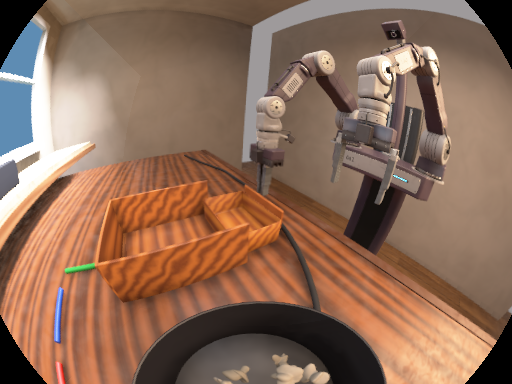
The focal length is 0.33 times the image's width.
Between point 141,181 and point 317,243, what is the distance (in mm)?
886

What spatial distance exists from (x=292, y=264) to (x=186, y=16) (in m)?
2.849

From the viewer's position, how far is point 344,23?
116.4 cm

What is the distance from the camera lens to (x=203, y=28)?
1486mm

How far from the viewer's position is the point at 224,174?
0.946m

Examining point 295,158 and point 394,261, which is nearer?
point 394,261

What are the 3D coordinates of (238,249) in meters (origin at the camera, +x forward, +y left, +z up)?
(0.362, 0.039, -0.127)

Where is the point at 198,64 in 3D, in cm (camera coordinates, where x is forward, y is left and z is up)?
(174.1, 76.4, 169.4)

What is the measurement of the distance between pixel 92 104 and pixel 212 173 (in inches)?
77.01

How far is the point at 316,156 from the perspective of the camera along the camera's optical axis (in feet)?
7.107

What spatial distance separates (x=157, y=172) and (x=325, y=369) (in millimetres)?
1119

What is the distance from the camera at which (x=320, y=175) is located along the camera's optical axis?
217.6cm

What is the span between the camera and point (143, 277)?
0.804 feet

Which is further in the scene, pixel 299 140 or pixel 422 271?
pixel 299 140

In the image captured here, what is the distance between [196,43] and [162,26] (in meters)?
0.559

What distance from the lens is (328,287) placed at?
0.337m

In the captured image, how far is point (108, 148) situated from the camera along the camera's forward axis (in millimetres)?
1527

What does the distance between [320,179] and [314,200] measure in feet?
1.070

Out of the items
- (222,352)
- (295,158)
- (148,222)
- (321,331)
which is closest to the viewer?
(321,331)

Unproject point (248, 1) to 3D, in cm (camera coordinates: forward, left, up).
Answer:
(112.4, 9.0, 229.3)

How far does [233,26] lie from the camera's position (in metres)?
1.666

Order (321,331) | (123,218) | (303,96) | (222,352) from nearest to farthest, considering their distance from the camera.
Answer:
(321,331) < (222,352) < (123,218) < (303,96)

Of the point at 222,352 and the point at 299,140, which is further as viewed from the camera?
the point at 299,140
